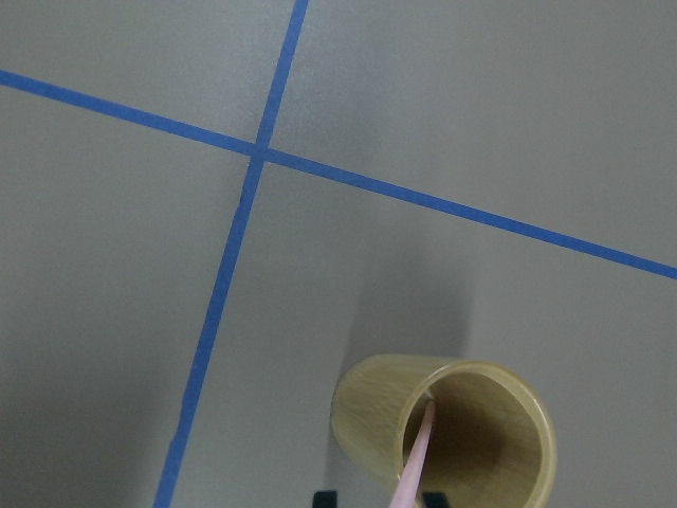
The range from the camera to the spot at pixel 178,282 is 13.0 in.
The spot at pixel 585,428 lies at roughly 14.9 in from the camera.
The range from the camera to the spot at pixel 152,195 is 13.3 in.
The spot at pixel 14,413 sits 11.7 in from the camera.
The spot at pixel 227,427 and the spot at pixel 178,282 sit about 4.0 in from each other.
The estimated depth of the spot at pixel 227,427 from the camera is 12.7 in.
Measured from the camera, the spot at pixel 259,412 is 12.9 in away.
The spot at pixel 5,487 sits 11.4 in from the camera.
